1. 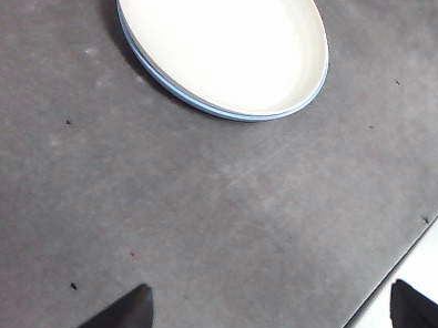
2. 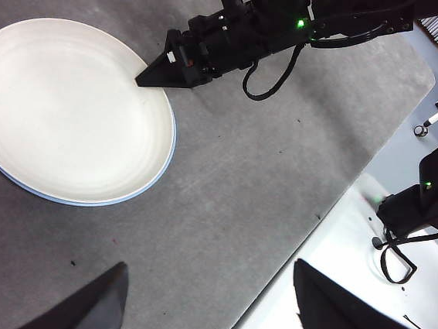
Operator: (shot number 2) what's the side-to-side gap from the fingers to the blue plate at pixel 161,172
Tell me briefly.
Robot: I'd say 57 mm left.
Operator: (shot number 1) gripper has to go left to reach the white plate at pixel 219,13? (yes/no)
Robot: yes
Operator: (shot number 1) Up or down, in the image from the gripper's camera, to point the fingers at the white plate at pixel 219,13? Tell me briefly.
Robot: That's a move up.
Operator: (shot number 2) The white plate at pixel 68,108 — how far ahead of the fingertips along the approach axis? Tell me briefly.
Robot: Something like 289 mm.
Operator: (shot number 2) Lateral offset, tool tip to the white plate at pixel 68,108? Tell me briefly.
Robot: Estimate: 160 mm left.
